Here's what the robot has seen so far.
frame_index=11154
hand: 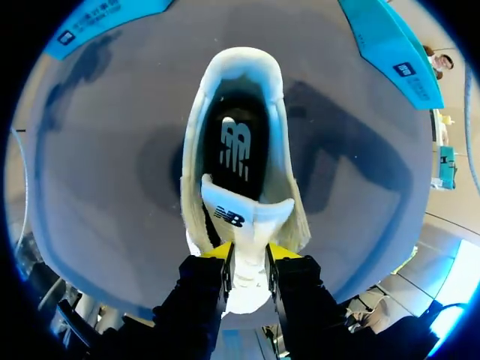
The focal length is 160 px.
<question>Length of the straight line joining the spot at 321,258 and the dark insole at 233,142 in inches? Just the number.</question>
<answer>9.8</answer>
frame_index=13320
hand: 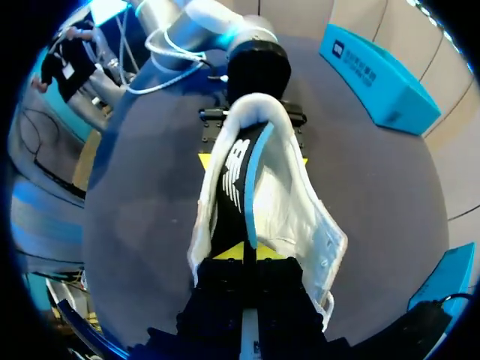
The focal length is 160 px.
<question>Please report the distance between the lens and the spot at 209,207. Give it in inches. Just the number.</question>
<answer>4.2</answer>
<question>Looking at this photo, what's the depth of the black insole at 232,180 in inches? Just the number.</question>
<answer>4.1</answer>
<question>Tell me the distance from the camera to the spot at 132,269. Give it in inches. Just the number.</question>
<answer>6.0</answer>
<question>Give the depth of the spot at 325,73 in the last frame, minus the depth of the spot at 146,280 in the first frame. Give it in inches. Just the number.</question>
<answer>5.2</answer>
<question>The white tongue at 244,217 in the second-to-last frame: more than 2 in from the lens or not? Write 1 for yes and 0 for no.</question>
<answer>1</answer>
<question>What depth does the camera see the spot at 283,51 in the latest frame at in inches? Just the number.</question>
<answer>4.6</answer>
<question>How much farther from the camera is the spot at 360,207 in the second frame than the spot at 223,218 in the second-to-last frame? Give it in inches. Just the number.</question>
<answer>4.0</answer>
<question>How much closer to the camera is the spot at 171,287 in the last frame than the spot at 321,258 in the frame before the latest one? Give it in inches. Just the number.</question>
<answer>3.7</answer>
